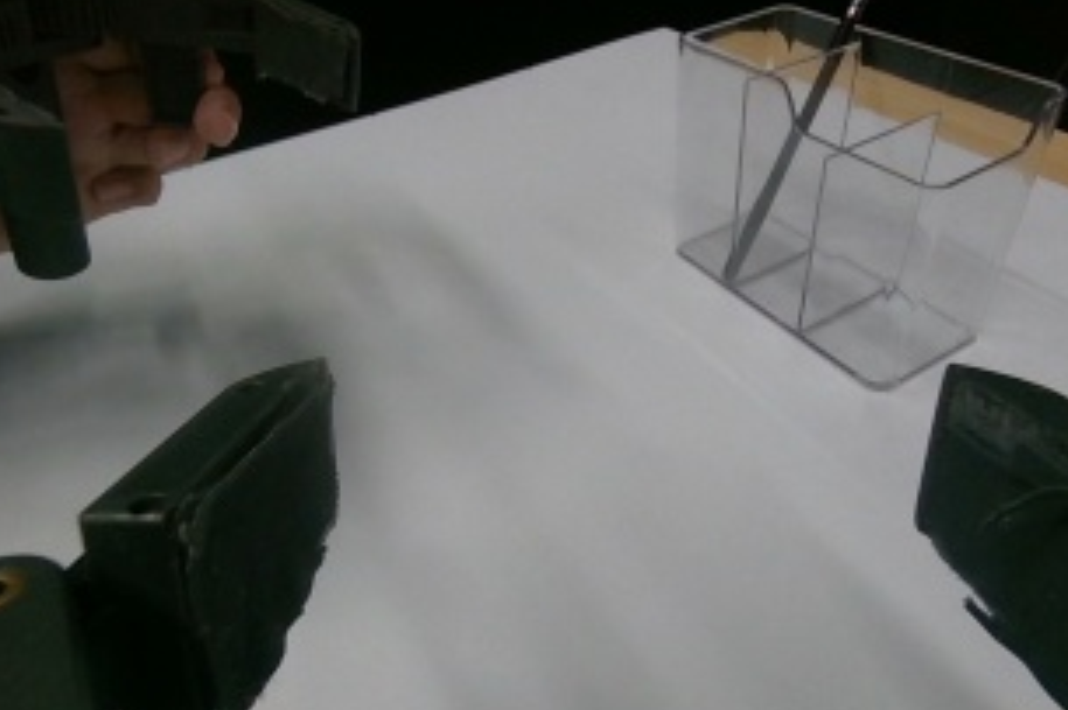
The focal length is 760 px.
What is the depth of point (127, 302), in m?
0.376
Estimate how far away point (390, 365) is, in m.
0.322
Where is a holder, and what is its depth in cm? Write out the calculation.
Location: (835, 243)
Endpoints: (679, 151), (1005, 247)
Size in pixels = √((1005 − 679)² + (247 − 151)²) = 340 px
True size ≈ 13.1 cm
Depth = focal length × true size / size in pixels = 760 × 13.1 / 340 = 29.3 cm
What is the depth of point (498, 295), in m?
0.353
